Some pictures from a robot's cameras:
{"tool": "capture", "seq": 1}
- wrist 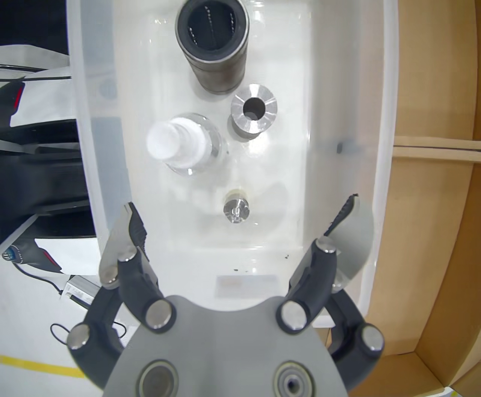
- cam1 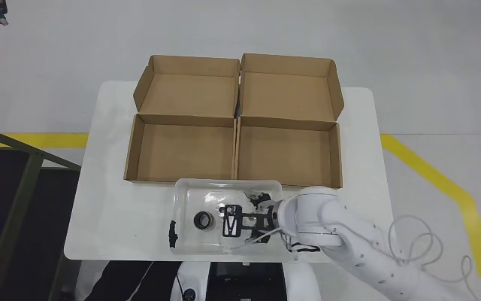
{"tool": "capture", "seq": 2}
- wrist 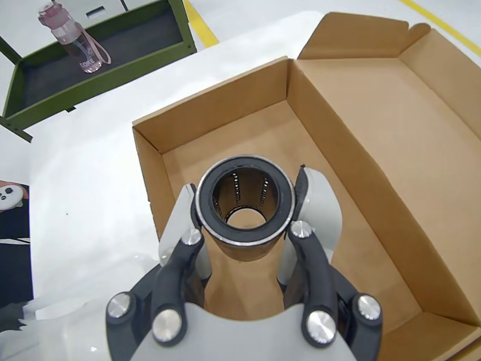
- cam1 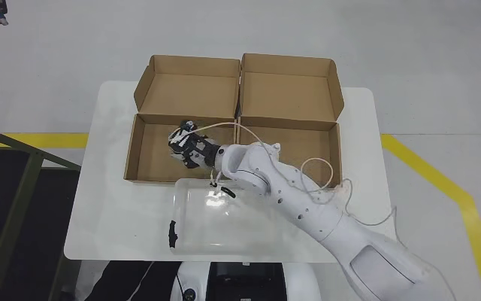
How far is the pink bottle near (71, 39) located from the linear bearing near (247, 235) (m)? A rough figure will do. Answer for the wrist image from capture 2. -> approx. 0.90 m
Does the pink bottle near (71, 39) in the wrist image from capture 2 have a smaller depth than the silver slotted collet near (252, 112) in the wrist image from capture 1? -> no
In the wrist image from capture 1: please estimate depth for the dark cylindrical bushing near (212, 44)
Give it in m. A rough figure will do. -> approx. 0.15 m
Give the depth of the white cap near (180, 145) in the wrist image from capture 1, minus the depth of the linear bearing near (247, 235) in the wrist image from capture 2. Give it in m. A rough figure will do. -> -0.03 m
